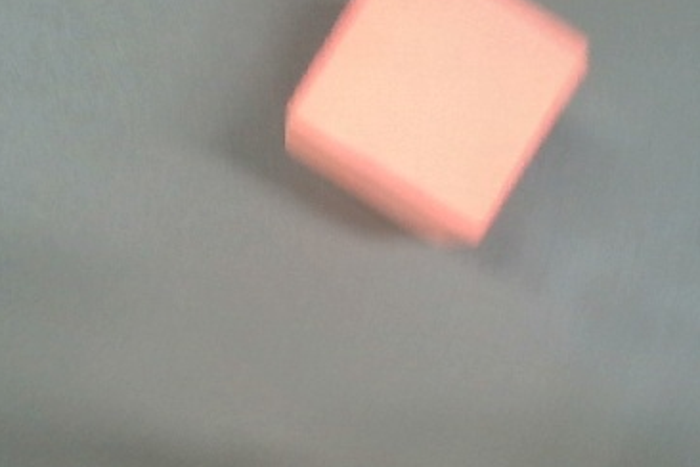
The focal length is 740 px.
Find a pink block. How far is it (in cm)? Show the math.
Location: (442, 75)
Endpoints: (333, 27), (532, 153)
Apparent size = sqrt((532 - 333)^2 + (153 - 27)^2) = 236 px
Physical size: about 6.2 cm
Depth = focal length * physical size / apparent size = 740 * 6.2 / 236 = 19.4 cm
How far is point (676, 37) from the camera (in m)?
0.262
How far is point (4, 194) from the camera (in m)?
0.245
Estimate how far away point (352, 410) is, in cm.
26.4
